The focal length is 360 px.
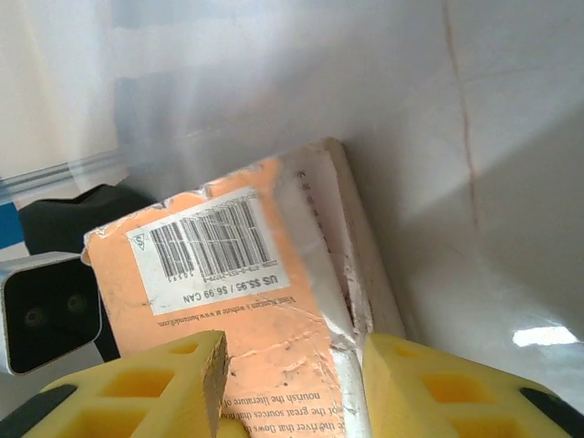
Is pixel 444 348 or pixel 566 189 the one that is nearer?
pixel 566 189

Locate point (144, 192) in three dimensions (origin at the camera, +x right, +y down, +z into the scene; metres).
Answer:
(-0.138, -0.025, 0.339)

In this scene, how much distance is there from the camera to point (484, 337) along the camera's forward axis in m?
0.097

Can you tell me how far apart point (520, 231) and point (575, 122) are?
0.025m

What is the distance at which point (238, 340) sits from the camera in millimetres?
110

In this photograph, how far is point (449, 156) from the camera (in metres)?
0.086

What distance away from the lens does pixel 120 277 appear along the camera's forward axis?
0.129m

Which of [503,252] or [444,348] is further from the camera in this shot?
[444,348]

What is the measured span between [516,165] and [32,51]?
0.706 m

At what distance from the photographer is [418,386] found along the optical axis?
0.065 m

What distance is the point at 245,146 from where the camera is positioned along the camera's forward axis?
160 millimetres

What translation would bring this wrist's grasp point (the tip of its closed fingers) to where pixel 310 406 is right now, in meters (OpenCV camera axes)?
(0.005, 0.021, 0.011)

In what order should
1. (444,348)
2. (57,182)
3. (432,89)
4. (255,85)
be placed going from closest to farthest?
(432,89), (444,348), (255,85), (57,182)

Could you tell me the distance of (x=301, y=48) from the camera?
0.111m

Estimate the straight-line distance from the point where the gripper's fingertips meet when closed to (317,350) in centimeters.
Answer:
0.8

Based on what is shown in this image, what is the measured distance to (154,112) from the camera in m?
0.236

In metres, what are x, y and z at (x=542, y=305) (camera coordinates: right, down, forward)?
(0.058, 0.020, 0.081)

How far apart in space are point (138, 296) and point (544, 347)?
0.121m

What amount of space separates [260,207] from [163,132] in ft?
0.550

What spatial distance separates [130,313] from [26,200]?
88.3 centimetres

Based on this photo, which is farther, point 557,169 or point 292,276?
point 292,276

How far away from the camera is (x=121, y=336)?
132 millimetres

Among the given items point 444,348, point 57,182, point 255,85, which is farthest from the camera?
point 57,182

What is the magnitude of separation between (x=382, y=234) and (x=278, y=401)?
0.198ft

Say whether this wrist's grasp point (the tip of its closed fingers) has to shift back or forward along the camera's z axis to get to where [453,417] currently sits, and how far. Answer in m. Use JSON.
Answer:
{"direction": "back", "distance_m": 0.037}

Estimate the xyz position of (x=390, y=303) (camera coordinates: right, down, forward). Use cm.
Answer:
(3.2, 2.7, 11.4)

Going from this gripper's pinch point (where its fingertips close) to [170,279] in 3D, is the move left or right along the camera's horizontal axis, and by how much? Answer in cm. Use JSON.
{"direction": "left", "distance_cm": 4.1}
